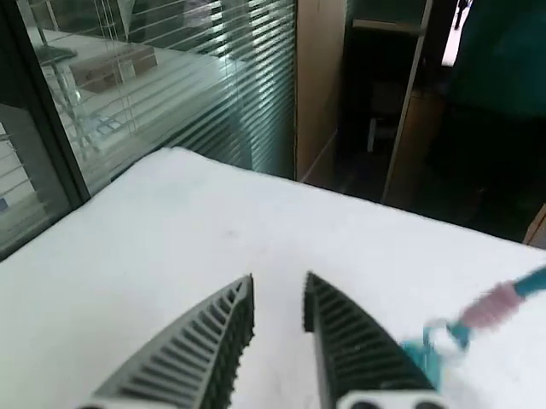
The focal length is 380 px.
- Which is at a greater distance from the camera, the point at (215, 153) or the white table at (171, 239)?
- The point at (215, 153) sits farther back.
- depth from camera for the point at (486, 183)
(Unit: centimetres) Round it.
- About 98cm from the camera.
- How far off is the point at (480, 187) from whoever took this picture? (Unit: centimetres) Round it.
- 99cm, roughly.
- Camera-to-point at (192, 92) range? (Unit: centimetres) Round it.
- Close to 72cm.
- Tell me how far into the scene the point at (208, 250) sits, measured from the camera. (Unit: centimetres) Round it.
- About 48cm.
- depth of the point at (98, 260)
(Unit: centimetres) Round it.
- 47cm from the camera.
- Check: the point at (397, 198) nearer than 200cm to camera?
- Yes.
